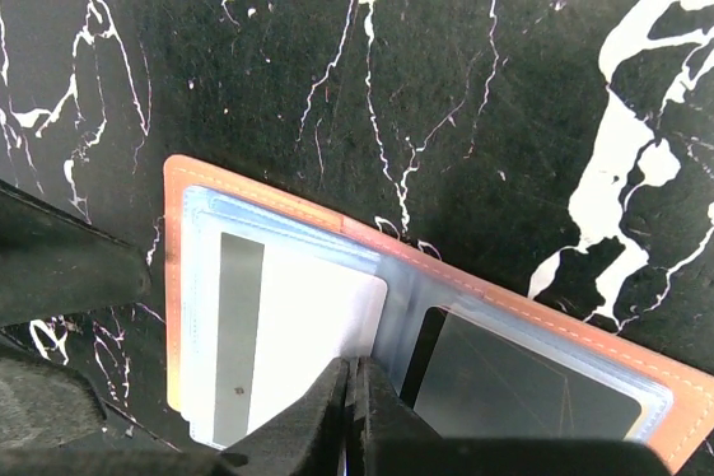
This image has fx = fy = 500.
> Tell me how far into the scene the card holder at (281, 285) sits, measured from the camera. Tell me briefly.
That's 147 millimeters.
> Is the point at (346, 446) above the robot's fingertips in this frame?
No.
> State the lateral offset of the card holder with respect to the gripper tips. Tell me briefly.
20 millimeters left, roughly.
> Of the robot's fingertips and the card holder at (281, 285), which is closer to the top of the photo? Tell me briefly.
The card holder at (281, 285) is nearer the top of the photo than the robot's fingertips.
